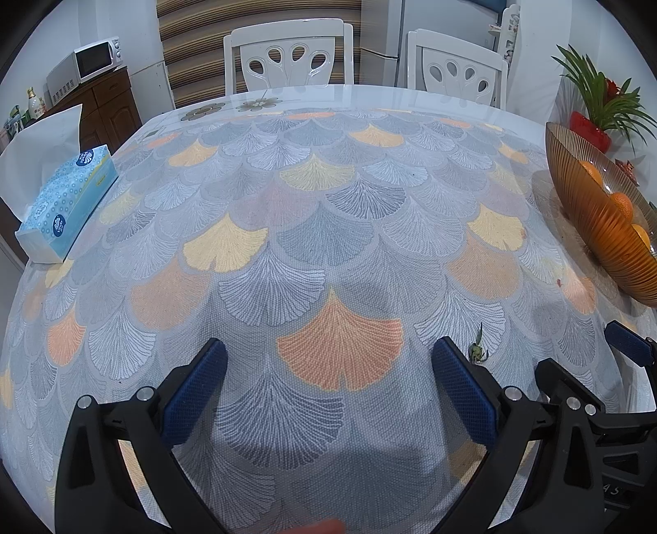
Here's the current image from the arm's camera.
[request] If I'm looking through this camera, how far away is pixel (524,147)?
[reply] Approx. 0.26 meters
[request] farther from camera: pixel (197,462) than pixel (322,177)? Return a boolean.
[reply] False
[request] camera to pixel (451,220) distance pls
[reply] Approx. 0.16 meters
